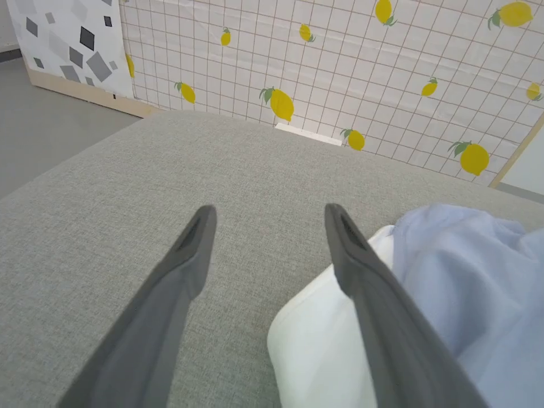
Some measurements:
Depth estimate for pixel (237, 315), please. (Unit: millimeters)
176 mm

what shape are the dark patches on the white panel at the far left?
Four-sided, like tilted squares

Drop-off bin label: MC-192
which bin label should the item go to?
MC-192

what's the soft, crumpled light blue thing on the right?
It's a piece of light blue fabric, bunched up next to something white.

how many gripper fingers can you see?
Two

